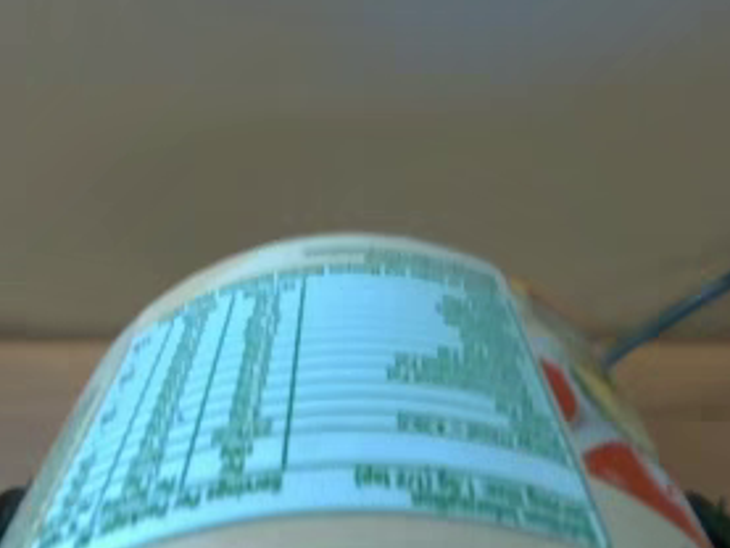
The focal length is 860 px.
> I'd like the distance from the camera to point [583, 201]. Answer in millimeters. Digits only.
290
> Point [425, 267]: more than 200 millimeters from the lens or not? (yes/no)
No
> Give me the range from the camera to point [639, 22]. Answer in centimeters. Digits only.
22.8
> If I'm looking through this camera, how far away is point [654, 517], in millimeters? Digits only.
68
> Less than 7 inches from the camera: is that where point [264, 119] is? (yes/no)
No
